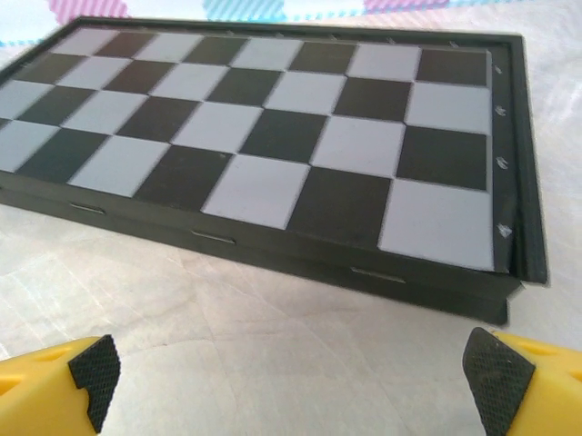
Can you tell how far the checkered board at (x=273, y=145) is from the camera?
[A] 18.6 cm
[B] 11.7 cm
A

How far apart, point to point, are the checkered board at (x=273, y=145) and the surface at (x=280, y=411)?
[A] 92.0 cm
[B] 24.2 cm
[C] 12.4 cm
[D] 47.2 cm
C

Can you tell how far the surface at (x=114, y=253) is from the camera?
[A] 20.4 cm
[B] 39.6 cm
A

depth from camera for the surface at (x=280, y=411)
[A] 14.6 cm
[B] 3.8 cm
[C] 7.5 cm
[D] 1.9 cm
A

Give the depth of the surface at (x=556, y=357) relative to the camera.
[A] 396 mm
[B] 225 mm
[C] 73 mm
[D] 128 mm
C

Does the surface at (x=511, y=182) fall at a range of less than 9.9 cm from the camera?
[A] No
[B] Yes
A

